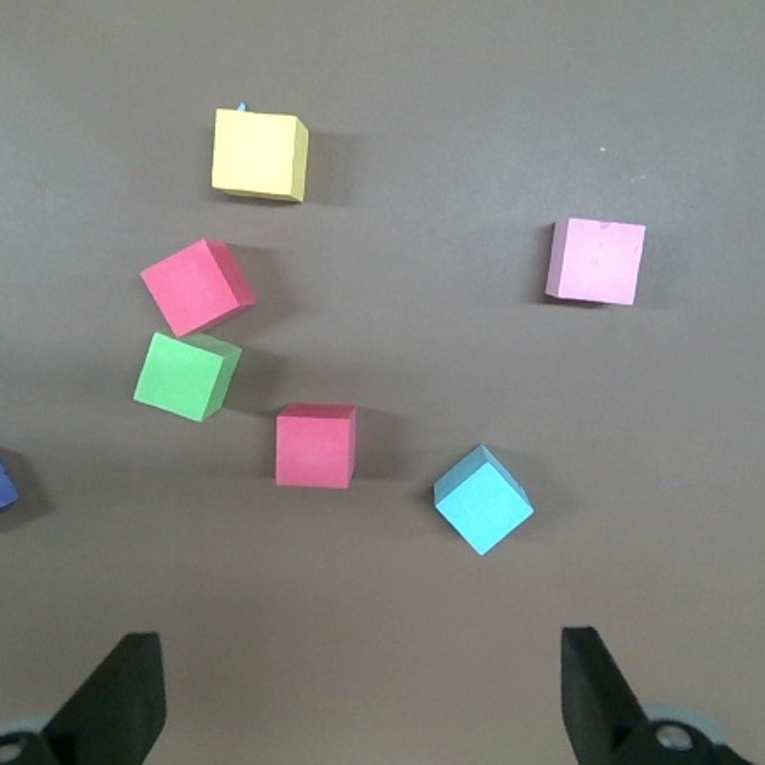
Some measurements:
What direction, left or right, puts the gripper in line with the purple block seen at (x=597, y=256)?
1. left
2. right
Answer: 2
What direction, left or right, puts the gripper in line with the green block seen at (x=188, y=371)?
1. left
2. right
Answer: 1
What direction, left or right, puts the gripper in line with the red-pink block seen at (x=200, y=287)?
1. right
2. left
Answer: 2
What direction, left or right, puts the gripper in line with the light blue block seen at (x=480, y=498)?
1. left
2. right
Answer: 2
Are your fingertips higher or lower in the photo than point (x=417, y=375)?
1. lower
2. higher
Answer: 1
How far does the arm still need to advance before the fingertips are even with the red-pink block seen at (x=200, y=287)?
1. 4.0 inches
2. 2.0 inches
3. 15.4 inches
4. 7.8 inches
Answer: 3
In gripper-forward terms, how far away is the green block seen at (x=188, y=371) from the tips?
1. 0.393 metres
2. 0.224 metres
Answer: 1
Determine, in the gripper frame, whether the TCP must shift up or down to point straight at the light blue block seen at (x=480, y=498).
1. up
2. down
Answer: 2
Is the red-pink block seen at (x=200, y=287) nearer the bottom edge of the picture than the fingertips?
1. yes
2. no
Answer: 2
